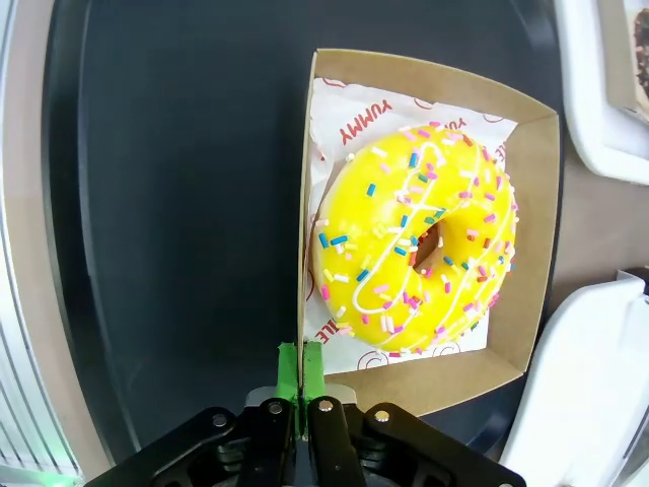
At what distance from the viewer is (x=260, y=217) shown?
0.525 ft

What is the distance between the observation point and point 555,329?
0.629 feet

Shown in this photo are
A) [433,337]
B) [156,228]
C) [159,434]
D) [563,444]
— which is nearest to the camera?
[433,337]

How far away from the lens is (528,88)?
0.178m

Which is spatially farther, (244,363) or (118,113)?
(244,363)

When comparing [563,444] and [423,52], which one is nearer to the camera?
[423,52]

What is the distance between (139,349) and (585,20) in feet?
1.154

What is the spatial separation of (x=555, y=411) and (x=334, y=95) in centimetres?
29.9

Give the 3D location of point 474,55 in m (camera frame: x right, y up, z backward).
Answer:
(0.081, 0.106, -0.167)

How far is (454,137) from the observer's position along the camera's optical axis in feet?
0.366

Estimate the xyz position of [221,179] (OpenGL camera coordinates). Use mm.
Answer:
(-45, 31, -152)

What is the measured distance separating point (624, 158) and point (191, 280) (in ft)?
0.904

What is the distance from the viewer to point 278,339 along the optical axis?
175 millimetres

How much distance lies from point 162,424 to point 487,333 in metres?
0.183

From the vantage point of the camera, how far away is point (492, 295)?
0.134 m

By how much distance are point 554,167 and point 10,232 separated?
25.8 cm

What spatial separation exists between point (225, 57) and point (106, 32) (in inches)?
2.34

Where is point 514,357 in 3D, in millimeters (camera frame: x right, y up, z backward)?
(99, -56, -169)

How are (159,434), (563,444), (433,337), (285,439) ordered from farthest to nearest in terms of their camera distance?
(563,444) > (159,434) > (433,337) > (285,439)

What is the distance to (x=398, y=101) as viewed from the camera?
0.130 meters

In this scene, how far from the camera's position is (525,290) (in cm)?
16.1

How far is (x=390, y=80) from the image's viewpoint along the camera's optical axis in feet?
0.396

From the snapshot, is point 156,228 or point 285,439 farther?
point 156,228
